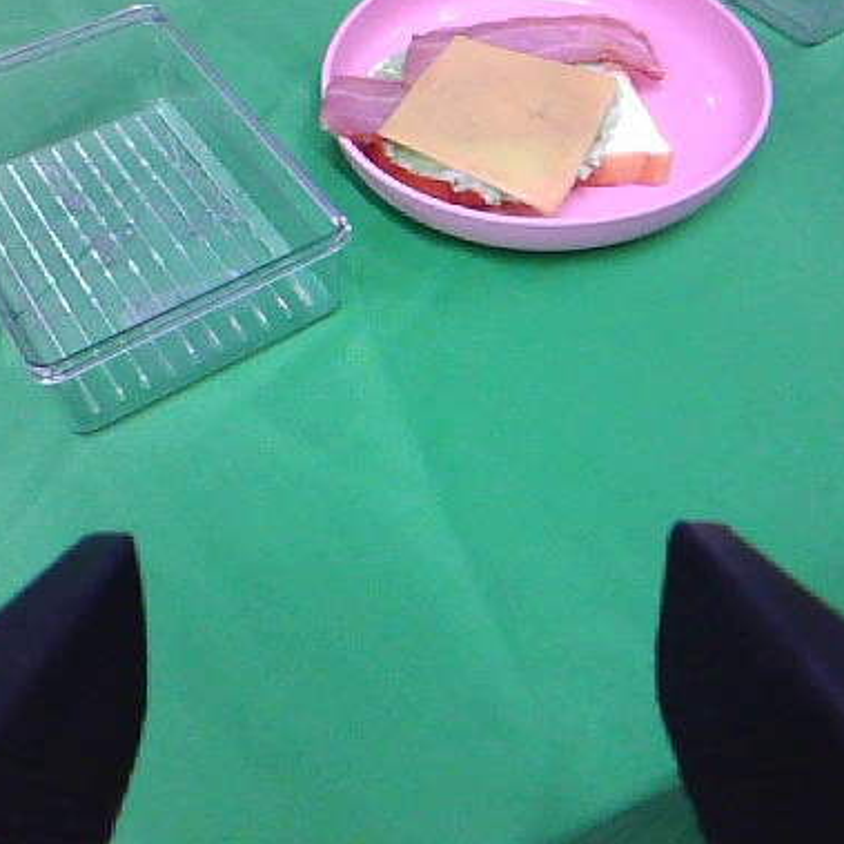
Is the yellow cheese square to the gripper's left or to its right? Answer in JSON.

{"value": "right"}

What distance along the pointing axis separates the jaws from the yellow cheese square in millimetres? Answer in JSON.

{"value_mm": 394}

